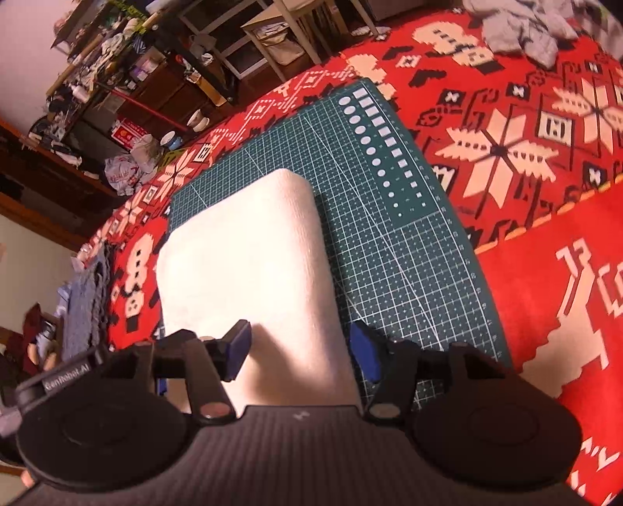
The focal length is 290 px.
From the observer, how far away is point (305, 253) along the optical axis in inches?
6.92

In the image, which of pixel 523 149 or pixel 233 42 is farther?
pixel 233 42

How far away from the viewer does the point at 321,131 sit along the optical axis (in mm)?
270

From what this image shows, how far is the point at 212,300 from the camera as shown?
192 millimetres

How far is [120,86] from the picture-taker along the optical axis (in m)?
1.318

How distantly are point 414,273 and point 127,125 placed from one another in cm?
213.6

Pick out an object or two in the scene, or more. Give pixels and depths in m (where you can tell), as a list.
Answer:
- mat (409, 241): 0.183 m
- grey garment (518, 27)

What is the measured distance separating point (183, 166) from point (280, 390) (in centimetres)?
38.1

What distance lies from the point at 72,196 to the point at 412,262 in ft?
9.503

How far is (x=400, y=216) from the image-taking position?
194 mm

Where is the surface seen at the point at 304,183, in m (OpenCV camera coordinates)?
(0.003, -0.052, 0.203)

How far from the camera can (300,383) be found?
0.132 metres

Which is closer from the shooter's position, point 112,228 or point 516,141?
point 516,141

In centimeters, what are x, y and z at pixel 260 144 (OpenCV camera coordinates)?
(-4.5, -12.8, 31.5)

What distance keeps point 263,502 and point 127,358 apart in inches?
2.30

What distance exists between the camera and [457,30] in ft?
0.756

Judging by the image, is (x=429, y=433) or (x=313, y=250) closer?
(x=429, y=433)

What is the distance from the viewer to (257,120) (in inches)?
13.75
